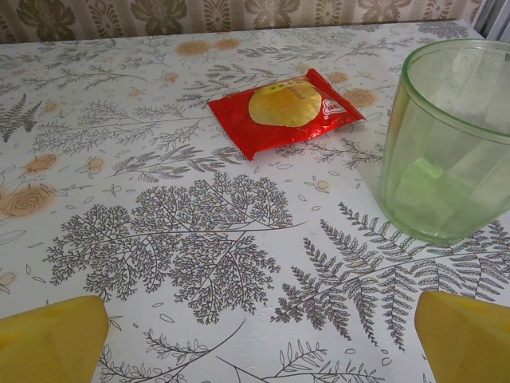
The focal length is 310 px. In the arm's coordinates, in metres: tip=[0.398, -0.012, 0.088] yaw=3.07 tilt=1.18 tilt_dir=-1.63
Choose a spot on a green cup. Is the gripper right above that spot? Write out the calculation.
Green cup: at (446, 144)
Where the gripper would land: (266, 370)
Gap right in the picture ~ 0.080 m
Gap up in the picture ~ 0.066 m
Picture right, in the arm's axes = (cos(yaw), sin(yaw)) = (cos(3.07), sin(3.07)) = (-0.997, 0.072)
Picture up, in the arm's axes = (-sin(yaw), cos(yaw)) = (-0.072, -0.997)
Move = gap right * picture right + gap up * picture up = 0.080 * (-0.997, 0.072) + 0.066 * (-0.072, -0.997) = (-0.085, -0.060) m
Goal = tip + move = (0.398, -0.012) + (-0.085, -0.060) = (0.313, -0.072) m
Distance to move = sqrt((-0.085)**2 + (-0.060)**2) = 0.104 m
Lined up (within 0.02 m)? 0.104 >= 0.02, so no
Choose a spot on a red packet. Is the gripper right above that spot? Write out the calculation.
Red packet: at (287, 112)
Where the gripper would land: (266, 370)
Gap right in the picture ~ 0.022 m
Gap up in the picture ~ 0.174 m
Picture right, in the arm's axes = (cos(yaw), sin(yaw)) = (cos(3.07), sin(3.07)) = (-0.997, 0.072)
Picture up, in the arm's axes = (-sin(yaw), cos(yaw)) = (-0.072, -0.997)
Move = gap right * picture right + gap up * picture up = 0.022 * (-0.997, 0.072) + 0.174 * (-0.072, -0.997) = (-0.034, -0.172) m
Goal = tip + move = (0.398, -0.012) + (-0.034, -0.172) = (0.364, -0.184) m
Distance to move = sqrt((-0.034)**2 + (-0.172)**2) = 0.175 m
Lined up (within 0.02 m)? 0.175 >= 0.02, so no
